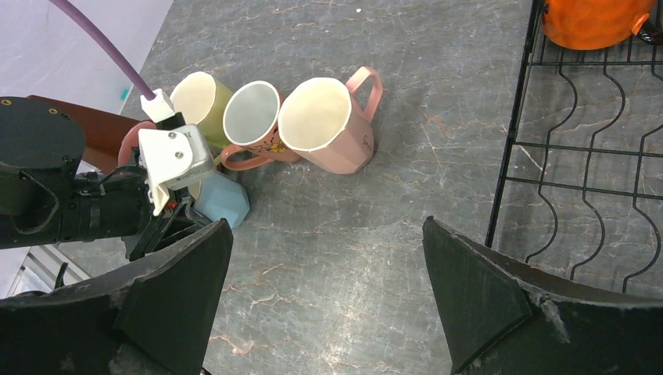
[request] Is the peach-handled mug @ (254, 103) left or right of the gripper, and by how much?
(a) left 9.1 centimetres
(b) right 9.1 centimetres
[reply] a
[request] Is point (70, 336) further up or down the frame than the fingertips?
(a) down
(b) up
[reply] a
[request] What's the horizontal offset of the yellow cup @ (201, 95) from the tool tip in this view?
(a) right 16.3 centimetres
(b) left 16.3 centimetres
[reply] b
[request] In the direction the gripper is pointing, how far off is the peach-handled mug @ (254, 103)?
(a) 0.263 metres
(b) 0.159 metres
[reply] a
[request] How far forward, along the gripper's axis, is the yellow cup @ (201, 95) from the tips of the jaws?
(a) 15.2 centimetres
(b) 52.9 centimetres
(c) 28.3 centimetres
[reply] c
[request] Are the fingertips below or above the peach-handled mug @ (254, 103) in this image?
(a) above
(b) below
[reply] b
